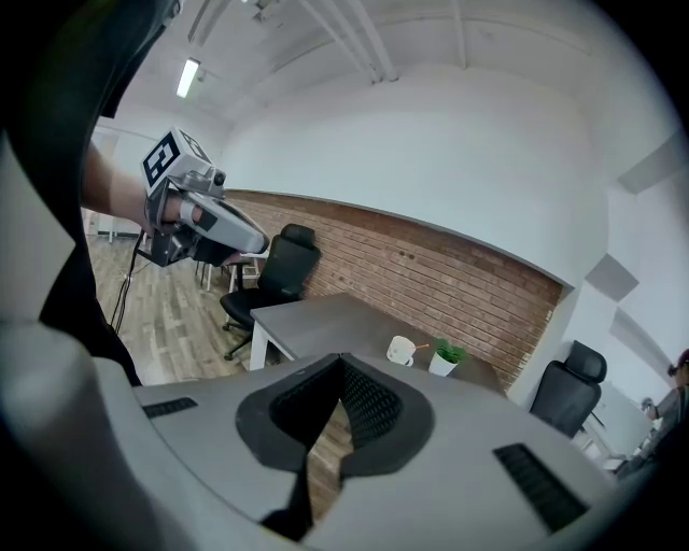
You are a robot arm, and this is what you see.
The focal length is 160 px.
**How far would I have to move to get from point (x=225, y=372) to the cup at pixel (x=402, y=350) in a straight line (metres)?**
1.221 m.

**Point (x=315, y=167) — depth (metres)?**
1.304 m.

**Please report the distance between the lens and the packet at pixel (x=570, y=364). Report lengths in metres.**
I can't tell, because I don't see any packet.

